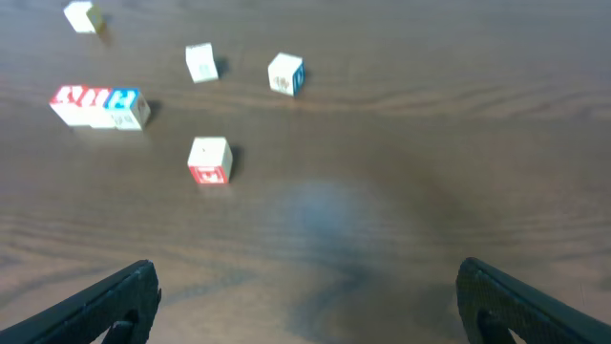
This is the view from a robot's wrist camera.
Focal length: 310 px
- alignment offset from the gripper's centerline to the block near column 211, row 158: left 8.0 centimetres, down 3.1 centimetres
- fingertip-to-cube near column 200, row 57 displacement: left 12.0 centimetres, up 4.1 centimetres, forward 30.8 centimetres
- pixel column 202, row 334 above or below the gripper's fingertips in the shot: below
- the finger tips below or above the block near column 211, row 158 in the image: below
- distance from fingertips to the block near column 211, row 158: 19.7 centimetres
